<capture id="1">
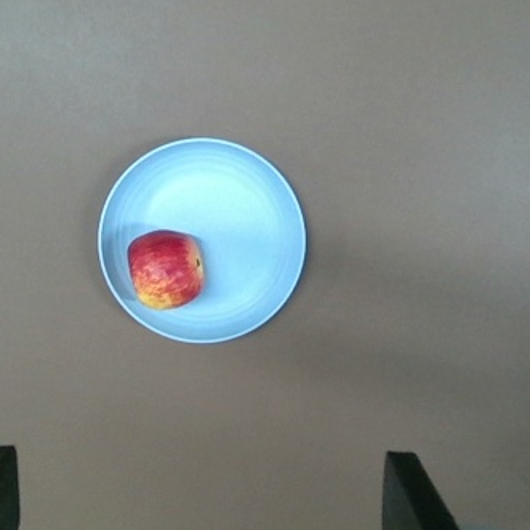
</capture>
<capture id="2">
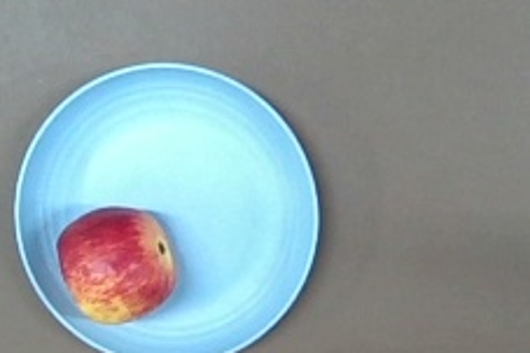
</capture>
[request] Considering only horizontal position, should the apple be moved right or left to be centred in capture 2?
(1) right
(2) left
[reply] 1
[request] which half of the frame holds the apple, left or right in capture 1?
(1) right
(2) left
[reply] 2
